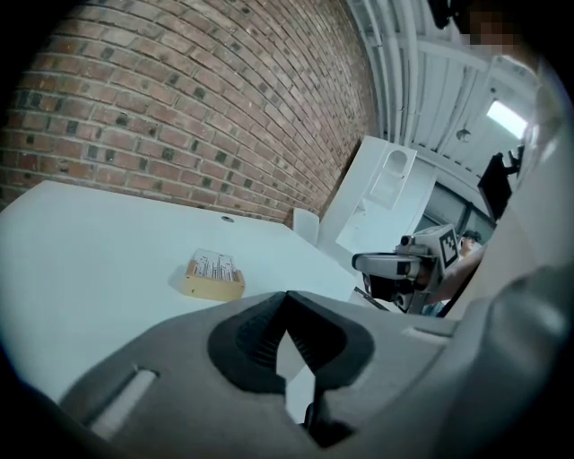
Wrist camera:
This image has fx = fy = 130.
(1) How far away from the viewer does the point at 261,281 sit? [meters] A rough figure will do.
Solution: Close to 0.32 m.
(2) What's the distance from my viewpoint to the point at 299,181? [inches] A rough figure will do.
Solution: About 36 in.
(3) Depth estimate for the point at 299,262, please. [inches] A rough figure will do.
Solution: 21 in.
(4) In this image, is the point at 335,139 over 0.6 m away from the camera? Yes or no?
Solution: yes
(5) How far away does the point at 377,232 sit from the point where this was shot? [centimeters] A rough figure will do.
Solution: Roughly 183 cm from the viewpoint.
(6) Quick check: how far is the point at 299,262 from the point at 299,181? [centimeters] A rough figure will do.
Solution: Roughly 61 cm.
